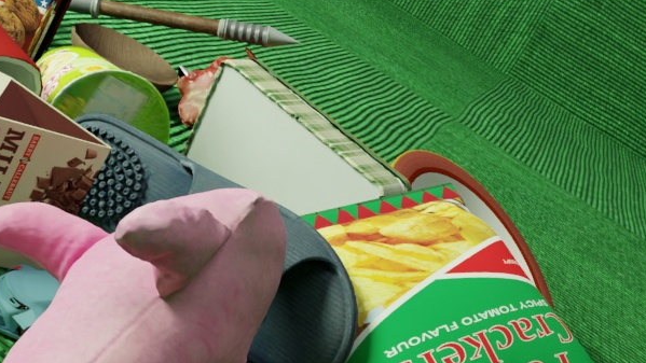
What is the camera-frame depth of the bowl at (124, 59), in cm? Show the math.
Edges: (73, 26), (177, 80)
Physical size parallel to the image plane ~ 11.7 cm
Apparent size = sqrt((177 - 73)**2 + (80 - 26)**2) = 117 px
Focal length ~ 990 px
Distance = focal length * physical size / apparent size = 990 * 11.7 / 117 = 99.0 cm
